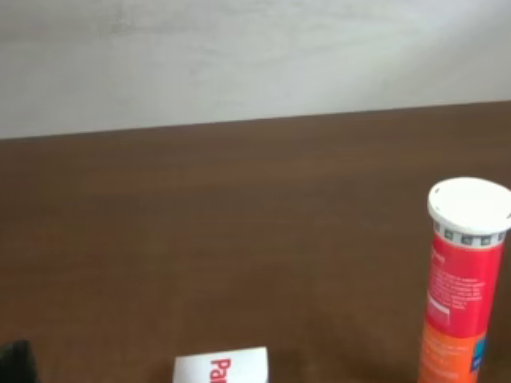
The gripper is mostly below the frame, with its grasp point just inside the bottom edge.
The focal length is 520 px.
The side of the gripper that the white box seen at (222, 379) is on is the left.
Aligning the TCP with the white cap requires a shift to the right.
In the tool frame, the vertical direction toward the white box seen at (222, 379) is down.
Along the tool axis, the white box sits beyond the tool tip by 5 in.
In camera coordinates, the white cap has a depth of 8 in.
